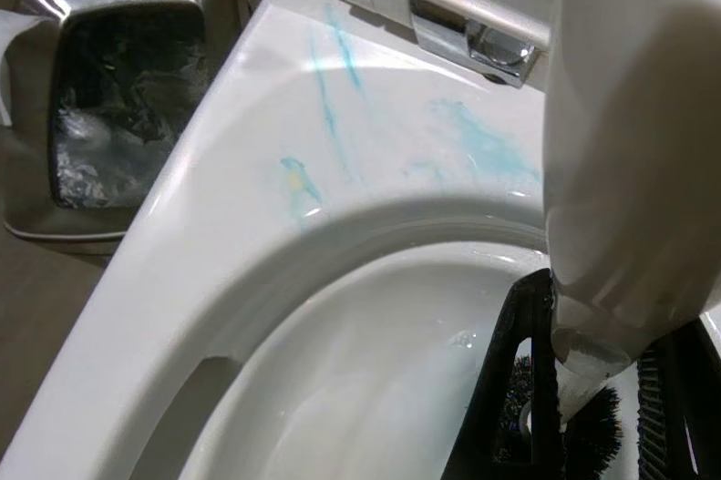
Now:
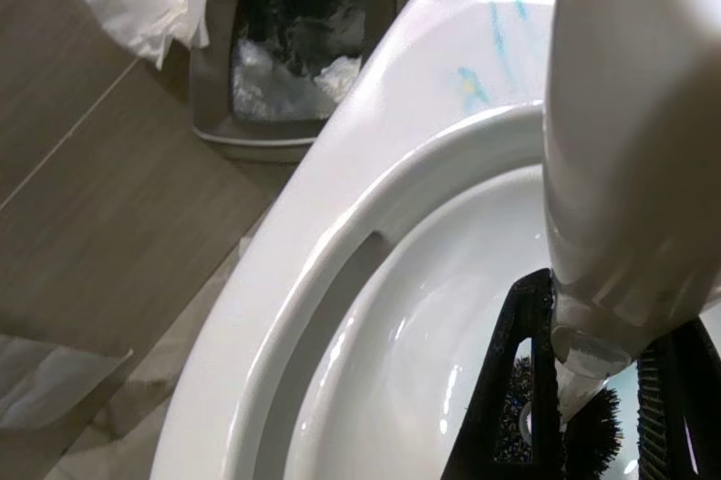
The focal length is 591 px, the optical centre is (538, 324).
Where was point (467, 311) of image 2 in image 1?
[352, 413]
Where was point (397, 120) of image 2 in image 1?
[212, 228]
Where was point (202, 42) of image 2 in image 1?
[5, 120]
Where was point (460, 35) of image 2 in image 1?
[283, 115]
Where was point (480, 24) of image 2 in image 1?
[307, 99]
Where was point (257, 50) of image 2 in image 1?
[86, 120]
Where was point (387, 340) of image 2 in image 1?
[254, 467]
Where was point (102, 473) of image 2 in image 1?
out of view
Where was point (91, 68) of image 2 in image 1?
out of view
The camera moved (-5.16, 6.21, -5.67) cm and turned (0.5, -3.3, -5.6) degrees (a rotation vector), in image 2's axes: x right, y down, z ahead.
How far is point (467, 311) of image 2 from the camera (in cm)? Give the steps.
Match in image 1: (352, 413)
Lens distortion: small
With the camera's turn undone = (352, 413) rotated by (-0.5, 3.3, 5.6) degrees = (381, 400)
Parallax in y = 400 − 311 = 89 px
Pixels from centre = 400 − 324 = 76 px
Depth = (focal length × move down − pixels from centre × move ahead) / parallax = (591 × 6.21 − 76 × (-5.67)) / 89 = (3670.11 − (-430.92)) / 89 = 4101.03 / 89 = 46.1 cm
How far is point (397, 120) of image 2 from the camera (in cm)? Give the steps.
Match in image 1: (212, 228)
Lens distortion: small
With the camera's turn undone = (212, 228) rotated by (-0.5, 3.3, 5.6) degrees = (266, 207)
Parallax in x = 266 − 397 = -131 px
Pixels from centre = 266 − 538 = -272 px
Depth = (focal length × move right − pixels from centre × move ahead) / parallax = (591 × (-5.16) − (-272) × (-5.67)) / (-131) = (-3049.56 − 1542.24) / (-131) = -4591.8 / (-131) = 35.1 cm
